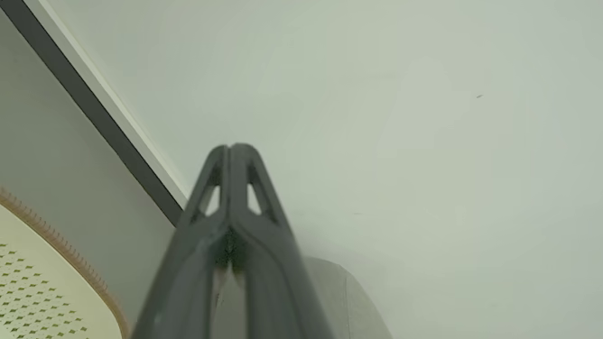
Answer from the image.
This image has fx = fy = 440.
Q: Looking at this photo, what's the depth of the point at (596, 219)?
A) 0.838 metres
B) 0.564 metres
A: A)
Q: Between the point at (556, 305) and the point at (137, 119), which is nearer the lens?
A) the point at (137, 119)
B) the point at (556, 305)
A: A)
Q: Find the depth of the point at (162, 98).
A) 0.165 metres
B) 0.656 metres
C) 0.083 metres
D) 0.329 metres
A: B)
Q: how about the point at (7, 291), is it farther than 0.6 metres from the camera
A) Yes
B) No
A: B)
Q: whats closer to the camera the point at (44, 313) or the point at (65, 136)
A) the point at (44, 313)
B) the point at (65, 136)
A: A)
Q: what is distance between the point at (162, 98) and the point at (7, 291)
A) 0.349 metres
B) 0.180 metres
C) 0.093 metres
A: A)
